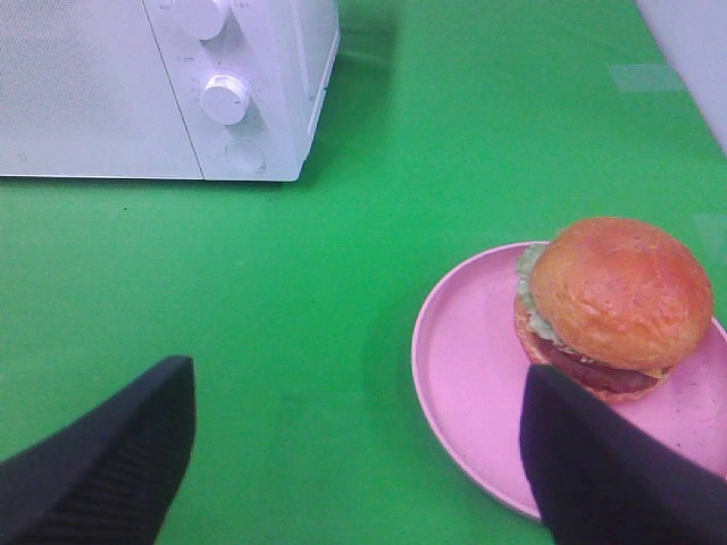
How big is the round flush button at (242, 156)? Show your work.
Real span ≈ 3.3 cm
Edge pixels: (227, 156), (264, 156)
Apparent span = 264 − 227 = 37 px
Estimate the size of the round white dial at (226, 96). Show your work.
Real span ≈ 3.9 cm
Edge pixels: (214, 120), (236, 78)
Apparent span = √((236 − 214)² + (120 − 78)²) = 47 px
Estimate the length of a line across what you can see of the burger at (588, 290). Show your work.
Real span ≈ 12.0 cm
Edge pixels: (522, 254), (695, 349)
Apparent span = √((695 − 522)² + (349 − 254)²) = 197 px
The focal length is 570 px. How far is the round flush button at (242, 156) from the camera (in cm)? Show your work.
Distance = focal length × real span ÷ apparent span = 570 × 3.3 ÷ 37 = 50.8 cm
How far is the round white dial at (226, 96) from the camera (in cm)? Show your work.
Distance = focal length × real span ÷ apparent span = 570 × 3.9 ÷ 47 = 47.3 cm
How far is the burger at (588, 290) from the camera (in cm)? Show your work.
Distance = focal length × real span ÷ apparent span = 570 × 12.0 ÷ 197 = 34.7 cm
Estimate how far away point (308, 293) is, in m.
0.46
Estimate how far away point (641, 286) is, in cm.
32.3
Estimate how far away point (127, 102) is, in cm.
48.4
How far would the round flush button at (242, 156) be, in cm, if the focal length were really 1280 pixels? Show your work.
Distance = focal length × real span ÷ apparent span = 1280 × 3.3 ÷ 37 = 114.2 cm
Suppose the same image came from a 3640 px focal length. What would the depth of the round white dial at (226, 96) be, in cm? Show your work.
Distance = focal length × real span ÷ apparent span = 3640 × 3.9 ÷ 47 = 302.0 cm
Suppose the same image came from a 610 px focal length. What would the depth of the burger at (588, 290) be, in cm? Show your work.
Distance = focal length × real span ÷ apparent span = 610 × 12.0 ÷ 197 = 37.2 cm
